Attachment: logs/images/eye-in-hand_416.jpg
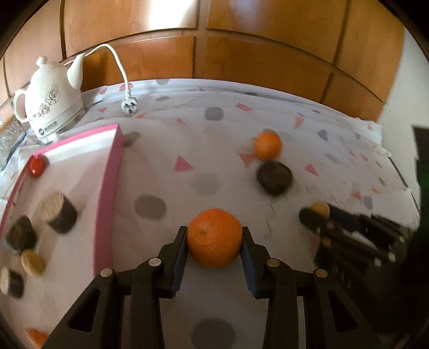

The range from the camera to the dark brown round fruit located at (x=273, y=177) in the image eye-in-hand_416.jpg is 16.0 centimeters.
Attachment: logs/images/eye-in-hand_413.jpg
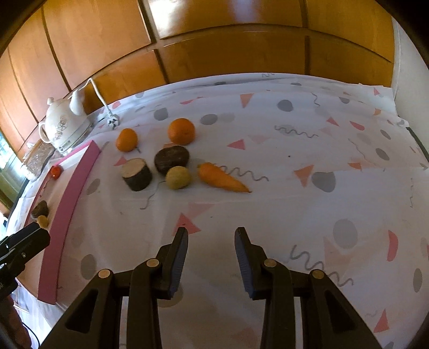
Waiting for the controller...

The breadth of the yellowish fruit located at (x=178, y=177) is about 2.7 centimeters.
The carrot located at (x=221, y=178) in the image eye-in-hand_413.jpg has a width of 1.7 centimeters.
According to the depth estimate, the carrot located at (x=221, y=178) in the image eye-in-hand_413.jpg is 16.4 centimeters from the camera.
